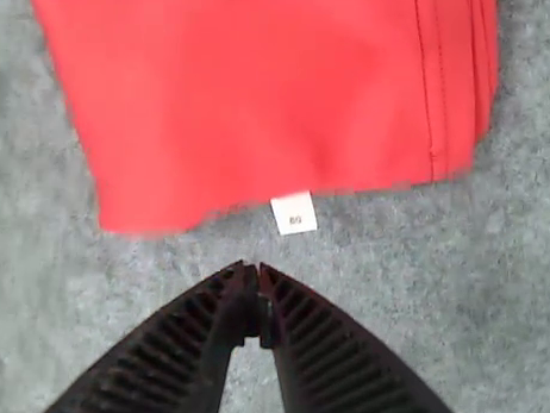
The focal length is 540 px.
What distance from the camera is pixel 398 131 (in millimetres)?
203

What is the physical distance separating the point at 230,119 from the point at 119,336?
0.117 meters

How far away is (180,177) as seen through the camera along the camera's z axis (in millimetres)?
203

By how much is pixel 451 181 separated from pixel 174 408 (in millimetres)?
175

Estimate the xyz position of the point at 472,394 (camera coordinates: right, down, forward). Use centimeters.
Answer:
(9.3, 8.9, 25.4)

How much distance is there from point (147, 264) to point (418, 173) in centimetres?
12.3

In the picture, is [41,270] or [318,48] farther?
[41,270]

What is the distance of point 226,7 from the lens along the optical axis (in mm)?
194

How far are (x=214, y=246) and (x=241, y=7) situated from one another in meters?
0.100

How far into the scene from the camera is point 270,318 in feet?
0.401

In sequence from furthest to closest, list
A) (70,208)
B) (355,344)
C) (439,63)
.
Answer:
(70,208) → (439,63) → (355,344)

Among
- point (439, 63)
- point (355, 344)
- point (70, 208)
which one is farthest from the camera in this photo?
point (70, 208)

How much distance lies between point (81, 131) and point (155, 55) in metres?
0.041

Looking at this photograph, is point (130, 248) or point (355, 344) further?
point (130, 248)

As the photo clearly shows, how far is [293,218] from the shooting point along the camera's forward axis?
0.203 m

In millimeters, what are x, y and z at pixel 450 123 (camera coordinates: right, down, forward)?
(66, -31, 202)

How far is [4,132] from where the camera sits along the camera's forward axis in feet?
0.750

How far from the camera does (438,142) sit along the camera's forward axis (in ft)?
0.673

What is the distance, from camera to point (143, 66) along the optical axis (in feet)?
0.654

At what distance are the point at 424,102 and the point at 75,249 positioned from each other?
15.9cm

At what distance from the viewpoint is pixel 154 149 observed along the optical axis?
20.2 centimetres

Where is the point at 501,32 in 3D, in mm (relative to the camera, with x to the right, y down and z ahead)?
(92, -71, 218)

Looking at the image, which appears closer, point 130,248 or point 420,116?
point 420,116
